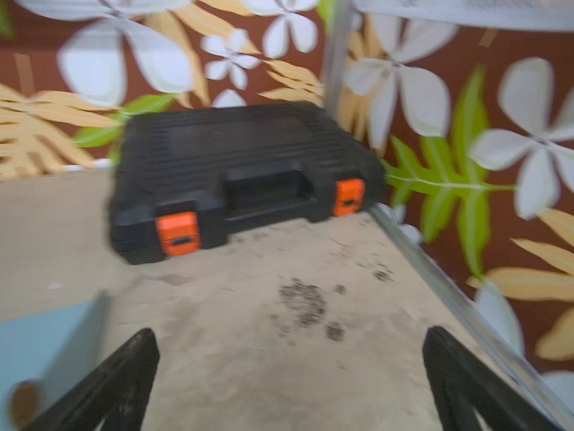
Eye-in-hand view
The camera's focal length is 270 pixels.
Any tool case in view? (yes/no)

Yes.

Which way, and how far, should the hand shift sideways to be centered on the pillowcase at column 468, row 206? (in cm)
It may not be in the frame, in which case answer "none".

none

